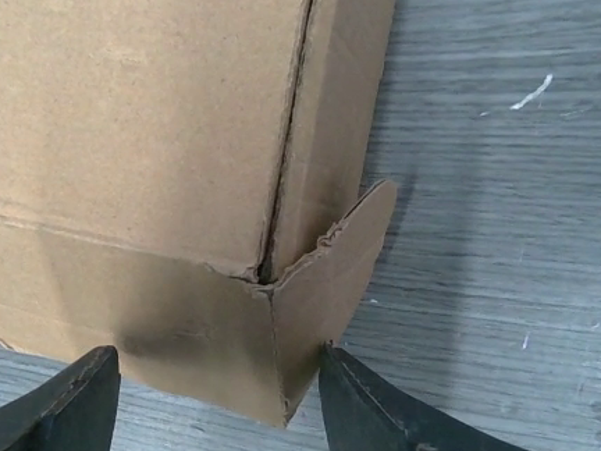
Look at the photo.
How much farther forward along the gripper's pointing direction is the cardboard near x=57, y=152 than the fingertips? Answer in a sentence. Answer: The cardboard near x=57, y=152 lies ahead of the gripper tips, along the gripper axis, by 2.3 centimeters.
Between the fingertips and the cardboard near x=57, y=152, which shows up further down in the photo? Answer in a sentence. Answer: The fingertips are further down in the photo.
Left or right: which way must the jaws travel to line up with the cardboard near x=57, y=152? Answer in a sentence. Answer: With respect to the fingers, the cardboard near x=57, y=152 is located on the left.
